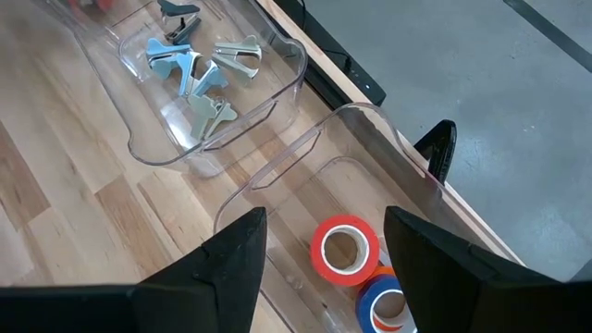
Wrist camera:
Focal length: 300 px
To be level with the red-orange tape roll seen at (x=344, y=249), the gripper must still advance 6.5 in.
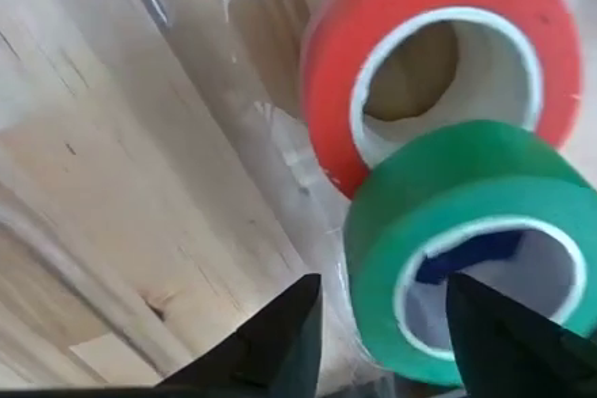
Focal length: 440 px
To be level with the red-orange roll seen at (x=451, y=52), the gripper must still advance 1.9 in.
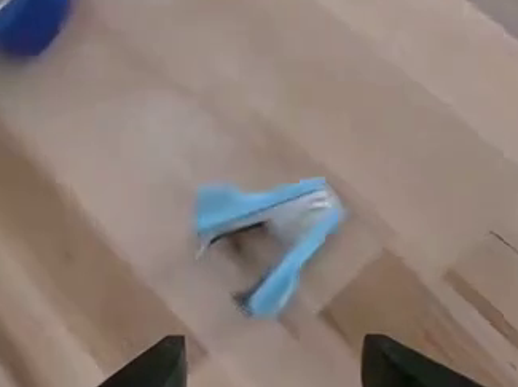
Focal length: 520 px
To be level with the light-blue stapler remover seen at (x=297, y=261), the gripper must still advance 3.4 in.
